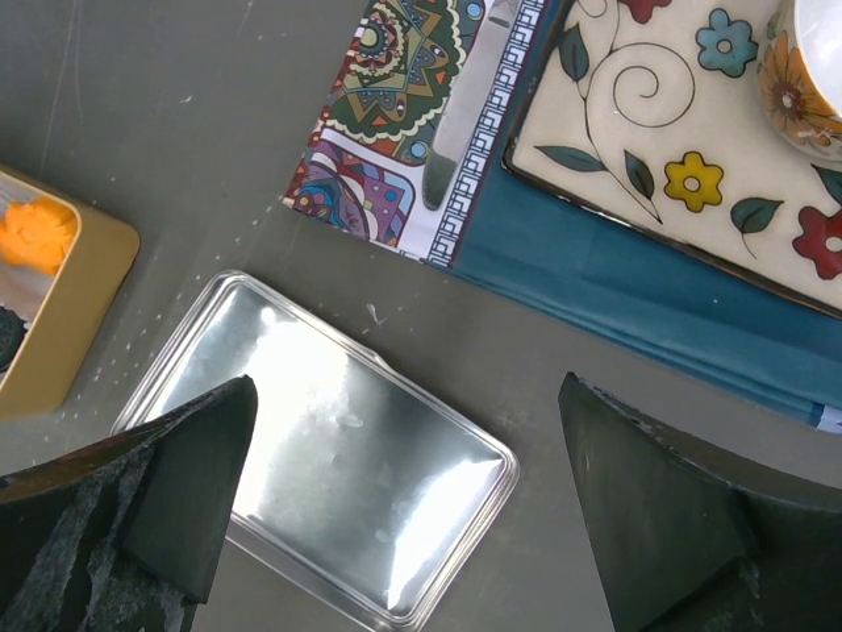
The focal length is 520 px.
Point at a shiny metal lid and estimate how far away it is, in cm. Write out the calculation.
Position in the image: (330, 489)
Endpoints: (161, 353), (467, 557)
Apparent size = sqrt((467 - 161)**2 + (557 - 353)**2) = 368 px
True size ~ 20.1 cm
Distance = focal length * true size / apparent size = 520 * 20.1 / 368 = 28.4 cm
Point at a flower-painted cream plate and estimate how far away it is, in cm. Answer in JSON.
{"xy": [658, 119], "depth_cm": 27.8}
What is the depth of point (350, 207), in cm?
27.7
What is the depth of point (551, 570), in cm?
28.0
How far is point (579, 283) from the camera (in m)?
0.282
